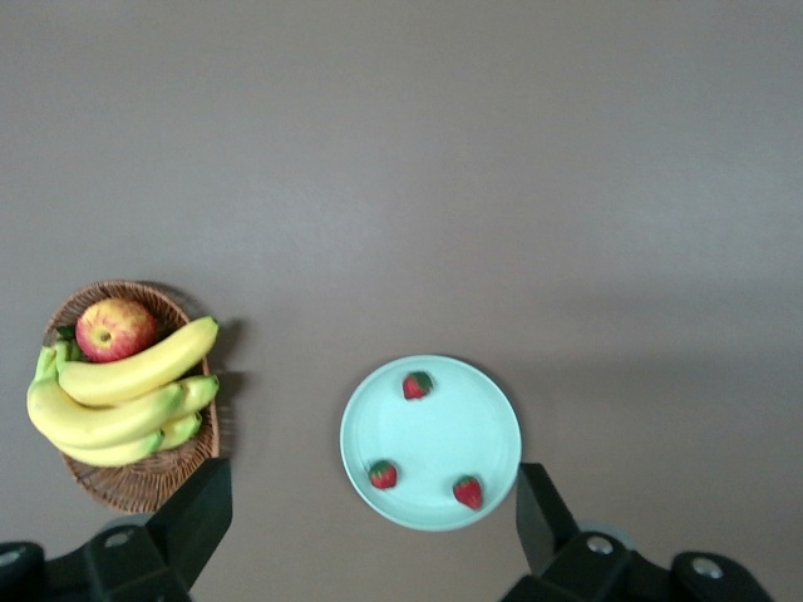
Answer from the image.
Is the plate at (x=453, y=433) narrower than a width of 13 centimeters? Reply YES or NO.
NO

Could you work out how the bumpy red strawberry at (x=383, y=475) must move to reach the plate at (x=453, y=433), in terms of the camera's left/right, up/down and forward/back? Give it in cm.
right: 8.0; up: 4.7; forward: 0.5

